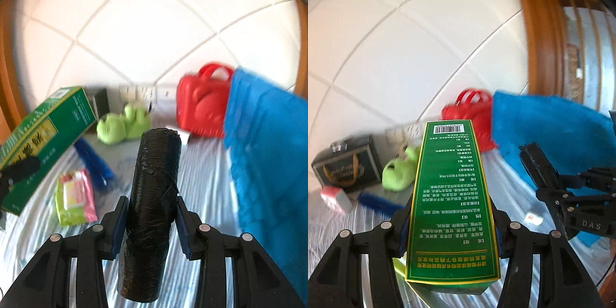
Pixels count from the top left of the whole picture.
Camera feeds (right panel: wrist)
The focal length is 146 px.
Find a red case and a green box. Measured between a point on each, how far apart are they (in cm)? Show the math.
Red case: pixel (473, 114), depth ≈ 55.1 cm
Green box: pixel (452, 201), depth ≈ 9.1 cm
Difference in the image plane ≈ 23.0 cm
Depth difference = 55.1 - 9.1 = 46.0 cm
Straight-line distance = sqrt(difference in the image plane^2 + depth difference^2) = sqrt(23.0^2 + 46.0^2) = 51.4 cm
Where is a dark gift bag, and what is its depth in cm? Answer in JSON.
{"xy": [346, 166], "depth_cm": 44.2}
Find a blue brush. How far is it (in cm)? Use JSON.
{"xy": [379, 203], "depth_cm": 42.7}
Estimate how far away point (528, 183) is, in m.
0.47
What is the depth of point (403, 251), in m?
0.07
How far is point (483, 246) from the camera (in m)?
0.07
